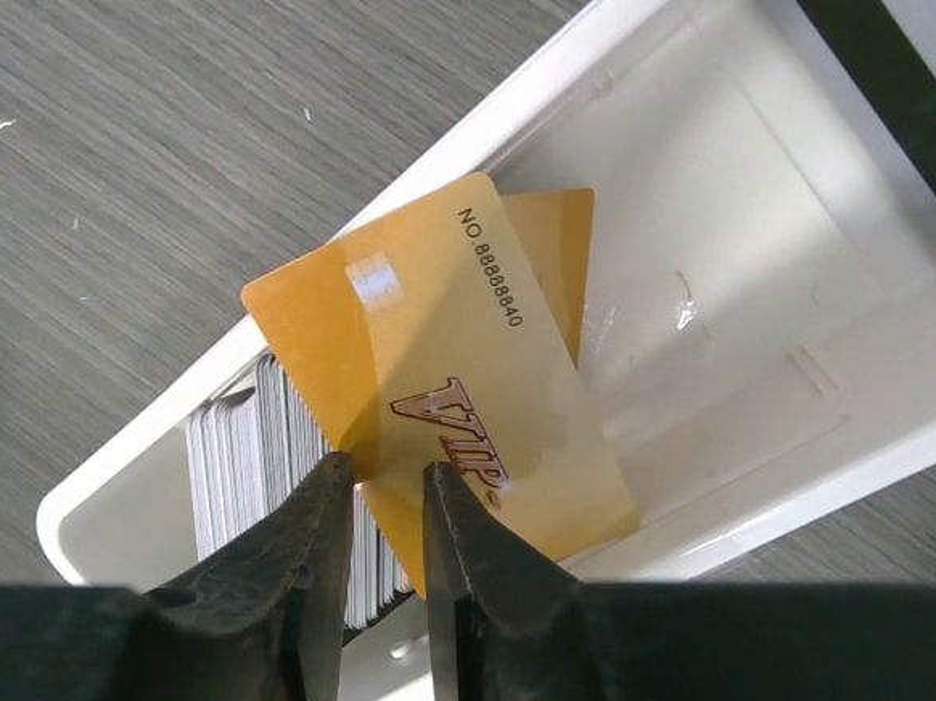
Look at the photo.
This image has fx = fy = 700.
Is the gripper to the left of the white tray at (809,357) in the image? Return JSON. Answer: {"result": true}
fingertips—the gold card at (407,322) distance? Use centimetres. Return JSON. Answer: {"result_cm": 3.3}
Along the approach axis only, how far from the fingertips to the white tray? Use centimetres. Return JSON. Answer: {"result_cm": 3.2}
